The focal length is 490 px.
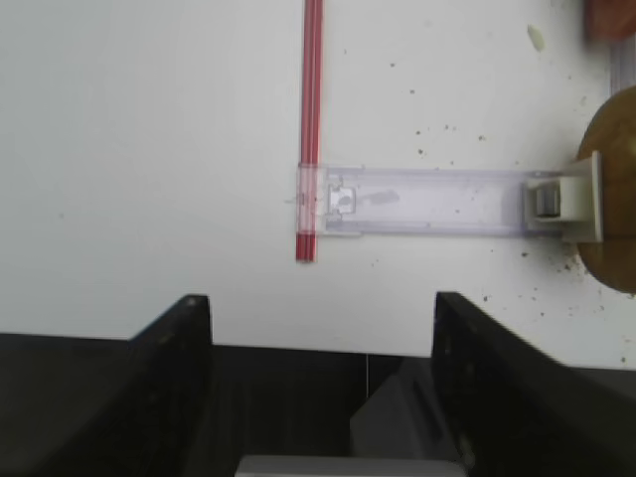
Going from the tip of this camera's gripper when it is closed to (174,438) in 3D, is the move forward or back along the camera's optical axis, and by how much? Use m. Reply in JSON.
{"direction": "back", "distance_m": 0.027}

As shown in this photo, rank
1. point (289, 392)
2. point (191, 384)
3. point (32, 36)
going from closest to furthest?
point (191, 384)
point (32, 36)
point (289, 392)

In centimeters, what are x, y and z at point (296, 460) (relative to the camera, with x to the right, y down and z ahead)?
(-1.2, 12.9, 25.9)

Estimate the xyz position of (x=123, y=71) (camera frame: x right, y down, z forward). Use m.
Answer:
(-0.112, -0.083, 0.281)

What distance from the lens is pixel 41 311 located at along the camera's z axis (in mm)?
277

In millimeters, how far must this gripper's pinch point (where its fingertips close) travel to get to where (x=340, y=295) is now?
148

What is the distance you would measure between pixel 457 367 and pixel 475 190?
179mm

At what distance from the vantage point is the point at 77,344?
675mm

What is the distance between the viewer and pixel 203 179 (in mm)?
275

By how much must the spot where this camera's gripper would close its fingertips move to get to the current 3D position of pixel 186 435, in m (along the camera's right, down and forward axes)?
(-0.029, 0.018, -0.019)

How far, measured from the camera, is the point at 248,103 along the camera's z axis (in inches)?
10.86

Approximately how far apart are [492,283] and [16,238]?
26.7cm

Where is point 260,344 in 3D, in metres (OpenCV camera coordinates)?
(-0.032, 0.071, 0.269)

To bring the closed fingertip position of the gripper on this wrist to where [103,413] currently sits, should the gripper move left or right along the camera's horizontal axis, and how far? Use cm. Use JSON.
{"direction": "left", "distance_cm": 3.1}

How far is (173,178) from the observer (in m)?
0.276

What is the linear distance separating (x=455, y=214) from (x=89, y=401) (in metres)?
0.224

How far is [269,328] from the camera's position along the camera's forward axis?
26.9 centimetres

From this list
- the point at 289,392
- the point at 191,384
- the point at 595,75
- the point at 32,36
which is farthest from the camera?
the point at 289,392

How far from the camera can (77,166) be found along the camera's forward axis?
280 mm

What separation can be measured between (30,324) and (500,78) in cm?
29.6

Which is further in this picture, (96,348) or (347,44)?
(96,348)

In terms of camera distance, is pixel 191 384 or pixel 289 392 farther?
pixel 289 392

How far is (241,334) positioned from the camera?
270 mm

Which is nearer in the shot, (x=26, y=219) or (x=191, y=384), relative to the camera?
(x=191, y=384)

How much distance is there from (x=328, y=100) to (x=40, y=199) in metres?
0.174

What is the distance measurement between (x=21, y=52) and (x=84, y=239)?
117 millimetres

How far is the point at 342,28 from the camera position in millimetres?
274
